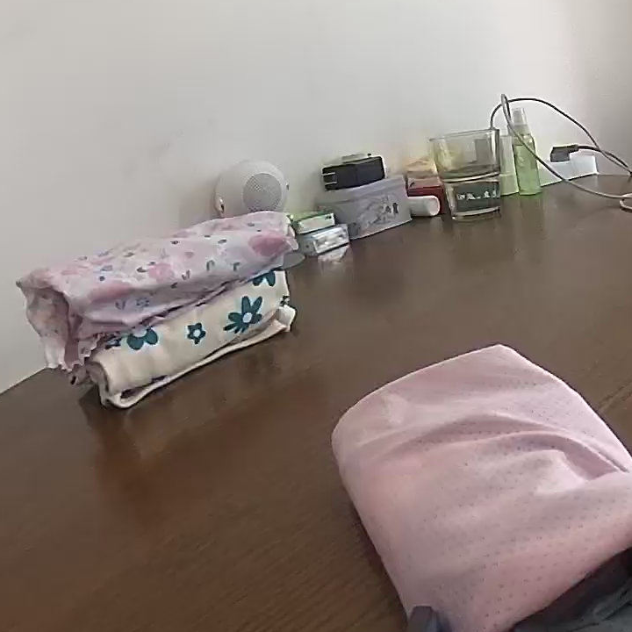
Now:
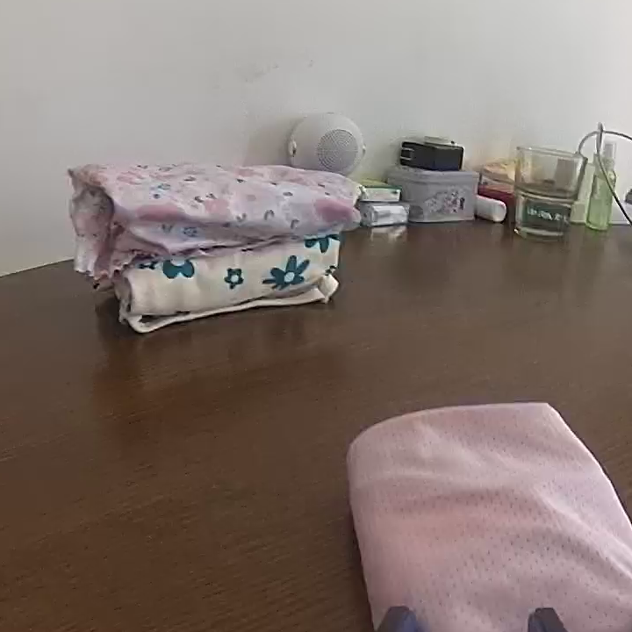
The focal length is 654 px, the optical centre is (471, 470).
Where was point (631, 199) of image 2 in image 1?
[556, 157]
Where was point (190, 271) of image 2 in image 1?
[153, 338]
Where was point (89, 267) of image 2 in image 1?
[59, 361]
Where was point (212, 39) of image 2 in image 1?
[115, 128]
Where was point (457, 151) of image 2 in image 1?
[376, 161]
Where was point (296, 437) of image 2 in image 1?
[286, 450]
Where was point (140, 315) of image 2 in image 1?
[119, 392]
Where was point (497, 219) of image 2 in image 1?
[433, 213]
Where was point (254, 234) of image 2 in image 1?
[202, 288]
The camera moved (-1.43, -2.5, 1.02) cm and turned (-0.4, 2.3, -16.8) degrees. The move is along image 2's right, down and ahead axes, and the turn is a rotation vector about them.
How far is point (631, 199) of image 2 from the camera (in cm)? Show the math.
Same point in image 1: (556, 157)
Lens distortion: too large to triangulate
Estimated depth ≈ 95.0 cm
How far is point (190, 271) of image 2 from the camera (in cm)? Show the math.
Same point in image 1: (153, 338)
Lens distortion: too large to triangulate
Estimated depth ≈ 39.2 cm
